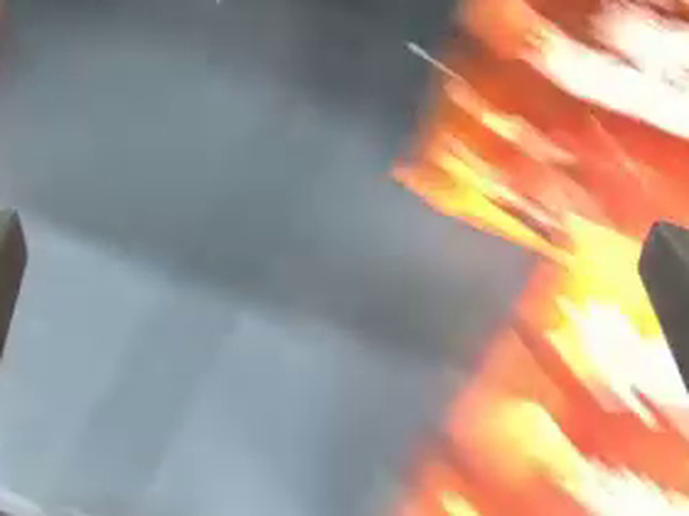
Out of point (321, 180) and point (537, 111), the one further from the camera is point (321, 180).
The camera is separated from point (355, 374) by 34 centimeters.
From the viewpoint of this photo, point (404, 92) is 45 centimeters away.
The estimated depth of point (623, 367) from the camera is 18 centimeters.
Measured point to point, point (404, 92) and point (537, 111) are 11 centimeters apart.
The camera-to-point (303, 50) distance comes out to 45 centimeters.
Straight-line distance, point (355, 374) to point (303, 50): 20 centimeters.
